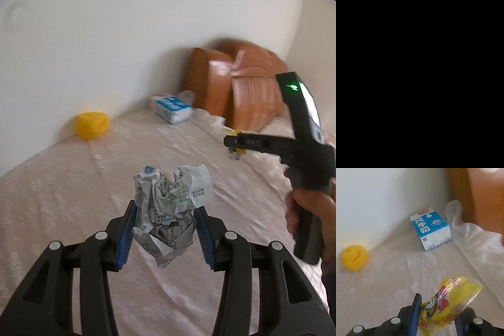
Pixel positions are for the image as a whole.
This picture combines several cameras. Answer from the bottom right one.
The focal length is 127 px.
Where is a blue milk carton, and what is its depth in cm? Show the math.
Location: (431, 229)
Endpoints: (417, 235), (446, 221)
Span in pixels = sqrt((446 - 417)**2 + (235 - 221)**2) = 32 px
Actual span ~ 5.8 cm
Distance from the camera = focal length * actual span / span in pixels = 127 * 5.8 / 32 = 23.0 cm
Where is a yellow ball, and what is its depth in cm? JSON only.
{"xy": [354, 258], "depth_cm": 24.5}
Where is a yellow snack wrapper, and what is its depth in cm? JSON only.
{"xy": [447, 305], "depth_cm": 9.2}
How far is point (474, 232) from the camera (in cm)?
23.2
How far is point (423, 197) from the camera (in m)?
0.270
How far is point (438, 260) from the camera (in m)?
0.223
